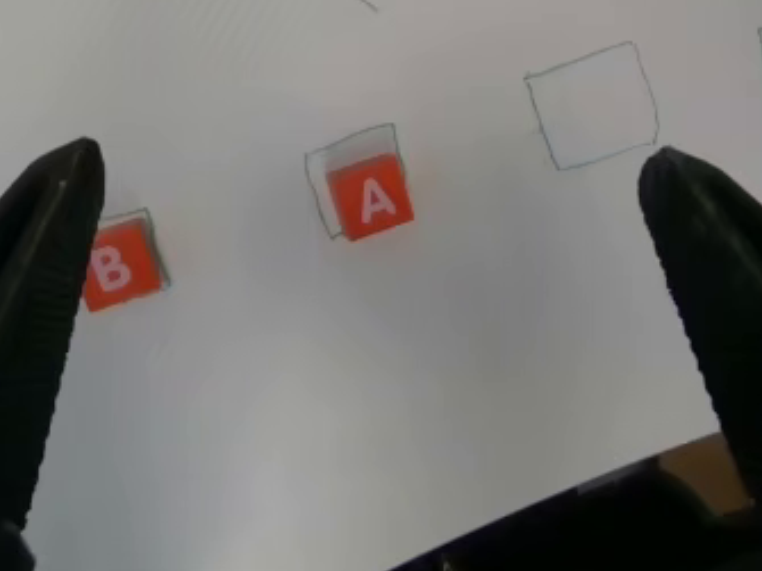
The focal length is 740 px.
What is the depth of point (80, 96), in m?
0.299
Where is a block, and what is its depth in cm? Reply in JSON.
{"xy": [365, 185], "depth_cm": 31.1}
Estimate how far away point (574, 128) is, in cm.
34.1
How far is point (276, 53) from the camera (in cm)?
31.0
